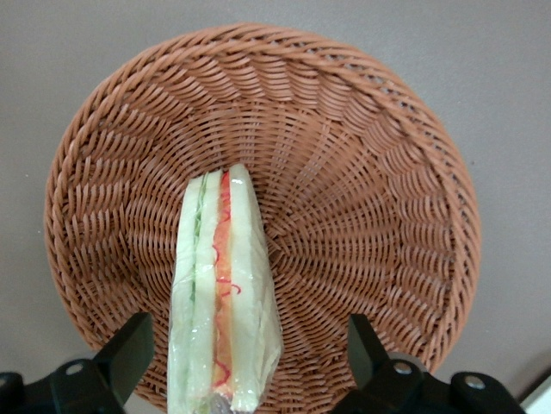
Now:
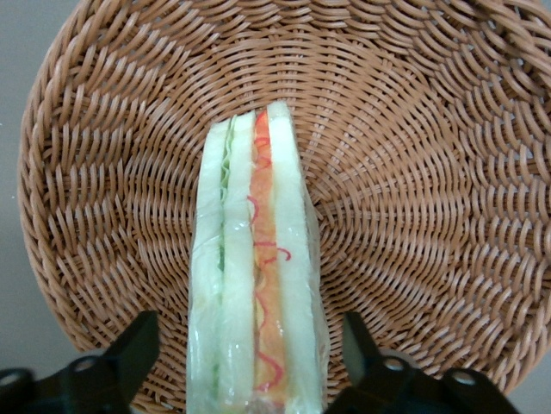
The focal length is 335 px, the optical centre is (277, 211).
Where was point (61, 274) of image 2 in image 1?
[80, 297]
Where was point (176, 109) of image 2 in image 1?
[163, 165]
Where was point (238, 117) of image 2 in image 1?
[209, 174]
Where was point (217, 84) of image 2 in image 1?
[193, 146]
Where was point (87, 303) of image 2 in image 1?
[100, 318]
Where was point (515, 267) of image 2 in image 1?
[428, 287]
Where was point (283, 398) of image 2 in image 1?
[230, 392]
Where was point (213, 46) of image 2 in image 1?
[189, 116]
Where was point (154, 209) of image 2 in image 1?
[150, 241]
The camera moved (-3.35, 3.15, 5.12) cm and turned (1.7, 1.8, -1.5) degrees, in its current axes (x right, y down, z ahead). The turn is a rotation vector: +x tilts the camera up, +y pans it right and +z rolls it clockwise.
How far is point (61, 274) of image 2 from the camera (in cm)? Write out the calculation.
Match in image 1: (80, 297)
Lens distortion: small
Without the rotation = (80, 297) rotated by (-1.7, -1.8, 1.5) degrees = (62, 304)
Shift in y = 304 − 274 = 30 px
Pixels from centre = 304 − 211 = 93 px
Depth = (focal length × move down − pixels from centre × move ahead) / shift = (335 × 3.15 − 93 × 5.12) / 30 = (1055.25 − 476.16) / 30 = 579.09 / 30 = 19.3 cm
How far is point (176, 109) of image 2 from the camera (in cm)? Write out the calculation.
Match in image 1: (163, 165)
Lens distortion: small
Without the rotation = (163, 165) rotated by (-1.7, -1.8, 1.5) degrees = (153, 172)
Shift in y = 172 − 109 = 63 px
Pixels from centre = 172 − 211 = -39 px
Depth = (focal length × move down − pixels from centre × move ahead) / shift = (335 × 3.15 − (-39) × 5.12) / 63 = (1055.25 − (-199.68)) / 63 = 1254.93 / 63 = 19.9 cm
